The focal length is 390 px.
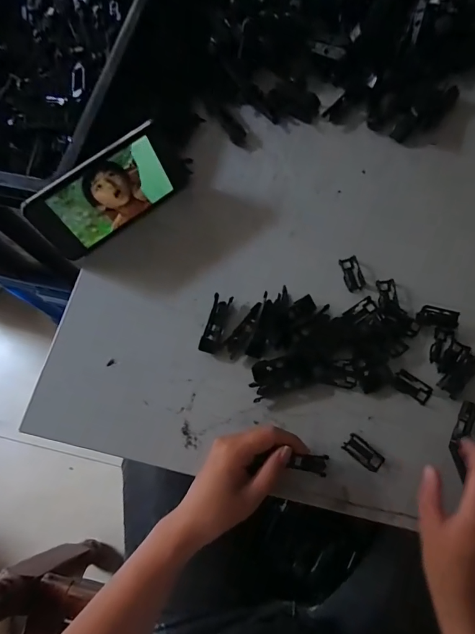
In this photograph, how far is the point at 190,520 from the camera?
315 millimetres

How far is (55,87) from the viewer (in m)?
0.56

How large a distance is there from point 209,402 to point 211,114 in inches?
14.67

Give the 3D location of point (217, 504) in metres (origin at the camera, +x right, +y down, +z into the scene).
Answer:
(-0.016, 0.158, 0.314)

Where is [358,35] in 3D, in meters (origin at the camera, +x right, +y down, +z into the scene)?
(0.150, -0.338, 0.500)

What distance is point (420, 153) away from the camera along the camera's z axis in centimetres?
48.5

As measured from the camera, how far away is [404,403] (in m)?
0.38

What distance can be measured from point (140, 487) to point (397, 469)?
0.34 metres

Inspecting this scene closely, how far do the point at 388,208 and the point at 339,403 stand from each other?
0.804 feet

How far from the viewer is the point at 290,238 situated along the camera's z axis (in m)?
0.46

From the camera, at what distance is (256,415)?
39.5 cm

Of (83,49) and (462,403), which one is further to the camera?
(83,49)

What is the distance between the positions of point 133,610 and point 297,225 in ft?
1.35

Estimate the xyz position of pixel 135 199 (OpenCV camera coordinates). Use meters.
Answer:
(-0.114, -0.131, 0.479)

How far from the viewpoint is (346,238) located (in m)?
0.46

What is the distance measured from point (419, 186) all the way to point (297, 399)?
299 mm

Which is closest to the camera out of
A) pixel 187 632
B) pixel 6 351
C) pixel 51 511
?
pixel 187 632

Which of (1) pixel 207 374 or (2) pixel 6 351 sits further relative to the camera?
(2) pixel 6 351

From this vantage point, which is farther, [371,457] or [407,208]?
[407,208]

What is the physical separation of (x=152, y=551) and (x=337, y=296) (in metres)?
0.31

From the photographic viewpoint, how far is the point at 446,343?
39.0 centimetres

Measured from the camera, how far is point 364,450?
35.6 centimetres

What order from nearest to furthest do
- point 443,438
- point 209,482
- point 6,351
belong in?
point 209,482 < point 443,438 < point 6,351
